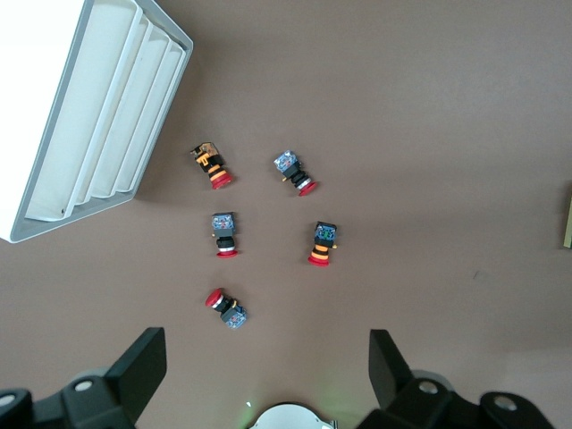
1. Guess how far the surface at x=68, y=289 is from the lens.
approx. 653 mm
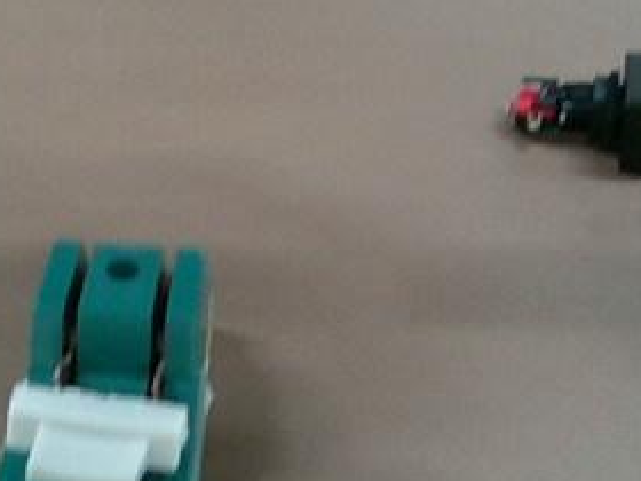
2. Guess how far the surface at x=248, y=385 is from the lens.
approx. 260 mm
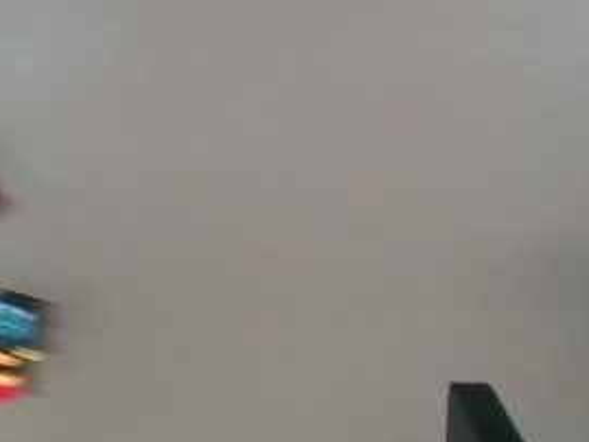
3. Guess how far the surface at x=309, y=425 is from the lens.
approx. 653 mm
